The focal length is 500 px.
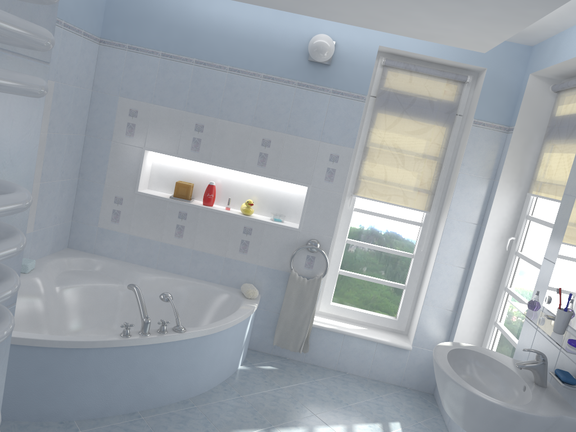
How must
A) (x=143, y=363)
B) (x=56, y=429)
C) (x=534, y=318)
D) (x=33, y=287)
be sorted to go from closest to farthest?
(x=534, y=318)
(x=56, y=429)
(x=143, y=363)
(x=33, y=287)

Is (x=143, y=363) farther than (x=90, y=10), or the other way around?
(x=90, y=10)

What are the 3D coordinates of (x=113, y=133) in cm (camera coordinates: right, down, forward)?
(-130, -62, 372)

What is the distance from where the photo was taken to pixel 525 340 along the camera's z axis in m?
2.52

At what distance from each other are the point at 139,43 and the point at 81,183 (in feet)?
3.72

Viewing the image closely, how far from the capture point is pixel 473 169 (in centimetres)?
353

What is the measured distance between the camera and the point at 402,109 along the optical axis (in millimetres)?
3685

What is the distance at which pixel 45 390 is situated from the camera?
2.47 meters

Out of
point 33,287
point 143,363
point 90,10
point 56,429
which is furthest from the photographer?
point 90,10

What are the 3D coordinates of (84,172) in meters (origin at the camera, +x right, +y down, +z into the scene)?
(-1.55, -0.33, 3.78)

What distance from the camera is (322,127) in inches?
141

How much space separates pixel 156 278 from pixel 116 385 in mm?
1140

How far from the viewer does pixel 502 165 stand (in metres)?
3.44

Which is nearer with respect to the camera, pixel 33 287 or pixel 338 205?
pixel 33 287

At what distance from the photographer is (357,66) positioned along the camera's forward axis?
3506 mm

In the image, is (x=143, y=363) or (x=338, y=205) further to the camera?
(x=338, y=205)

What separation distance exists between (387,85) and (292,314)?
6.03ft

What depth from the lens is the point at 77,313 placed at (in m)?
3.40

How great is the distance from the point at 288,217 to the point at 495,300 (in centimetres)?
162

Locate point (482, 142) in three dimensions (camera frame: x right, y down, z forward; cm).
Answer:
(137, -52, 350)

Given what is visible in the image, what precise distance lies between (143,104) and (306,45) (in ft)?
4.13

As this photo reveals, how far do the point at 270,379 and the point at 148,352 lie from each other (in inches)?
41.8

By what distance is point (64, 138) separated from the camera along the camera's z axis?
11.4ft
